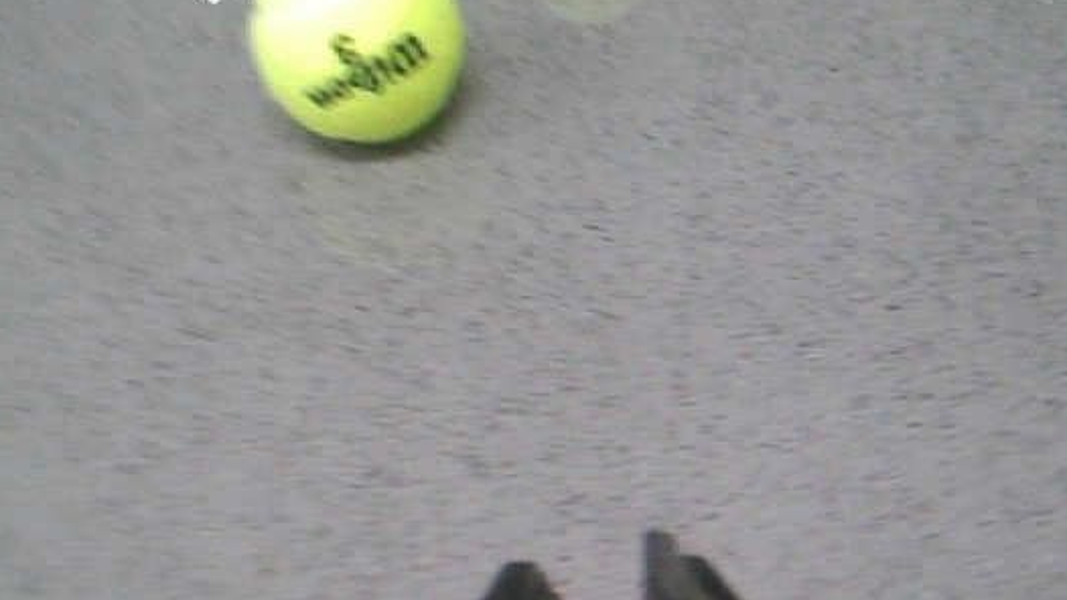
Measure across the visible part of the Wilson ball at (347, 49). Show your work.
True size ≈ 6.6 cm
Edges: (250, 49), (463, 49)
Apparent size = 463 - 250 = 213 px
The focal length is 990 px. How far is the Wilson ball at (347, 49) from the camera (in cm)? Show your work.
Depth = focal length * true size / apparent size = 990 * 6.6 / 213 = 30.7 cm
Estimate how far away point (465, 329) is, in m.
0.299
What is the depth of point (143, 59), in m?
0.376
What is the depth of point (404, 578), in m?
0.252
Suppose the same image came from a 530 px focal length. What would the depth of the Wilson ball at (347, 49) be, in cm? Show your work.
Depth = focal length * true size / apparent size = 530 * 6.6 / 213 = 16.4 cm
